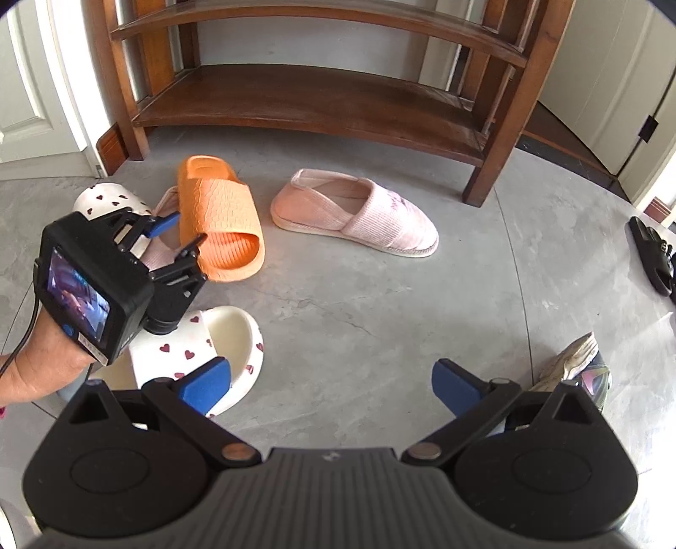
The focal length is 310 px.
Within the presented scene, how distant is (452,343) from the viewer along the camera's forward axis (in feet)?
1.25

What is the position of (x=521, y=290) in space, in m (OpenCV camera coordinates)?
(0.291, 0.005, 0.435)

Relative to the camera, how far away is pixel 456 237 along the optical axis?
47.8 cm

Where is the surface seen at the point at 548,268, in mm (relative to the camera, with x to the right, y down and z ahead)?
(375, -32, 467)

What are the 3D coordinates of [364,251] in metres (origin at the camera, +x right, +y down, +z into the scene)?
(0.044, -0.050, 0.446)

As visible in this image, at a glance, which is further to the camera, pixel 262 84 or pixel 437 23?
pixel 262 84

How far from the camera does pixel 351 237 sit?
44.4 centimetres

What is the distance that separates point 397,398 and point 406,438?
1.87 inches

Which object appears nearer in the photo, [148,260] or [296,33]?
[148,260]

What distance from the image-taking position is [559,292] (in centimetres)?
44.0

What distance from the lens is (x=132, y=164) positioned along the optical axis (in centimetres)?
52.0

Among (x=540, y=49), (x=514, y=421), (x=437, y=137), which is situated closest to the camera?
(x=514, y=421)

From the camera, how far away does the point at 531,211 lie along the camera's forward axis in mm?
543

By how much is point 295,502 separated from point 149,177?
0.61 meters

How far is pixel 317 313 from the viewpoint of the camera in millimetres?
388

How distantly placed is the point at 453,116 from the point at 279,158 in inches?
13.31

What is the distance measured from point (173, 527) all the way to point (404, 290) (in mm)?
401

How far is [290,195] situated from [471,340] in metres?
0.31

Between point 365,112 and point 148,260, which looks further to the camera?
point 365,112

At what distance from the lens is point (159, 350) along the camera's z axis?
0.868 ft

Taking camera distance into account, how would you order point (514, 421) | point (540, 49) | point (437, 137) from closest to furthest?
point (514, 421) < point (540, 49) < point (437, 137)

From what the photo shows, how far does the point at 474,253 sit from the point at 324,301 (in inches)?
9.86

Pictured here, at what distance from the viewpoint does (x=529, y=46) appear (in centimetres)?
27.0
